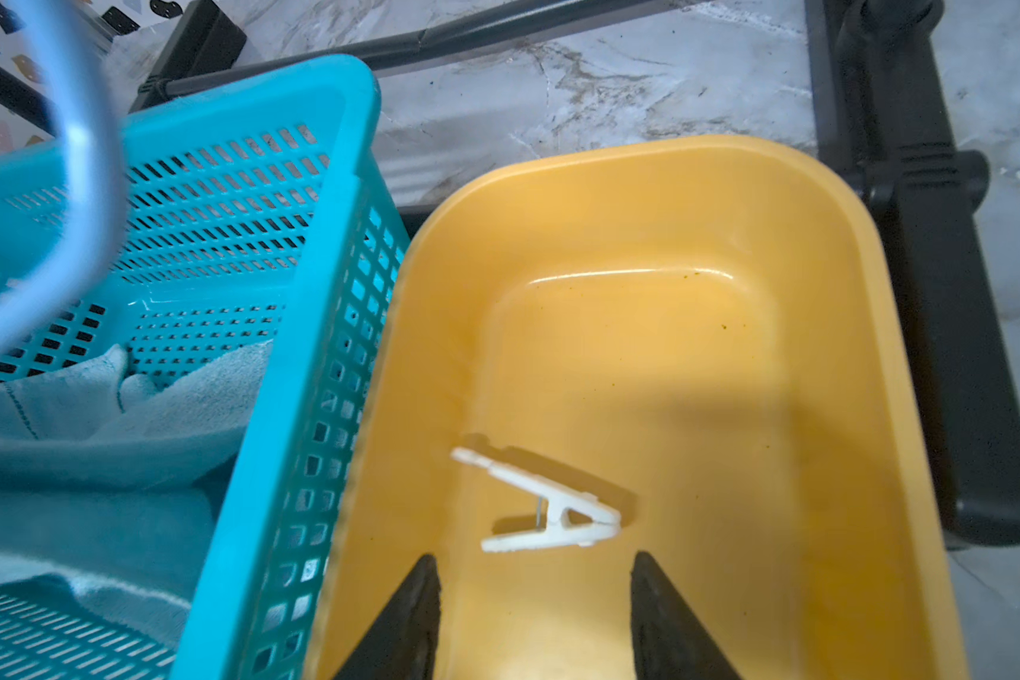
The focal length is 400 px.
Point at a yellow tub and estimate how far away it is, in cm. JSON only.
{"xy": [651, 340], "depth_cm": 18.3}
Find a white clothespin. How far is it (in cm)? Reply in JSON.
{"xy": [563, 522], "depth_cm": 16.7}
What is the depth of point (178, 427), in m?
0.210
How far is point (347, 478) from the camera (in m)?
0.137
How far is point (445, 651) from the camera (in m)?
0.166
